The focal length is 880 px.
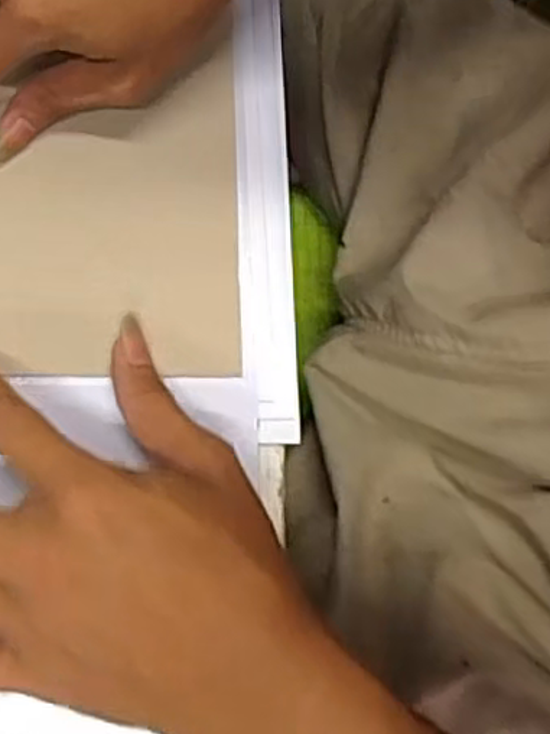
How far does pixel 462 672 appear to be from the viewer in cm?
44.0

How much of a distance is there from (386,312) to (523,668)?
0.562 feet

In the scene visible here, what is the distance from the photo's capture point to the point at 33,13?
0.289 metres

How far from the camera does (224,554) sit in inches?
11.70

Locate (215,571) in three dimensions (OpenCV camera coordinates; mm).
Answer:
(-20, 61, 294)

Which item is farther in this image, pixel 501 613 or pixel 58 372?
pixel 501 613

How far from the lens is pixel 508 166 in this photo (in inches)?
19.23

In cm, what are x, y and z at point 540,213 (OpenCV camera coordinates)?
(14.1, -8.6, 49.7)

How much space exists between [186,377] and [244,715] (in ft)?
0.405

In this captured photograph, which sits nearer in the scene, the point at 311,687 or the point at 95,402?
the point at 311,687

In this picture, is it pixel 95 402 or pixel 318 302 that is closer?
pixel 95 402

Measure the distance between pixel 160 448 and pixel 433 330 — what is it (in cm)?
19.6

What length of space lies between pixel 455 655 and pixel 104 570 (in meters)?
0.214

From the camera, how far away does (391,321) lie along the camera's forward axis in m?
0.491

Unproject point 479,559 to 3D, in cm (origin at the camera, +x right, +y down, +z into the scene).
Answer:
(9.2, 8.5, 46.2)

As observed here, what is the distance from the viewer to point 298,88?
54.6 centimetres

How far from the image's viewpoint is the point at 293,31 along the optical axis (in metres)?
0.547

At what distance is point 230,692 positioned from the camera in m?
0.286

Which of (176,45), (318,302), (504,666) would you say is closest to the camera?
(176,45)

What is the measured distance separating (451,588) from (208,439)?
180 millimetres

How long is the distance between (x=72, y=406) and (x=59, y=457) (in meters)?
0.058

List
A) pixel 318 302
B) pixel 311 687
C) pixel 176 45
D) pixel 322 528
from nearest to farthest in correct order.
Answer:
pixel 311 687 → pixel 176 45 → pixel 322 528 → pixel 318 302

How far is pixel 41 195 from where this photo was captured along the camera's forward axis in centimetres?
35.4
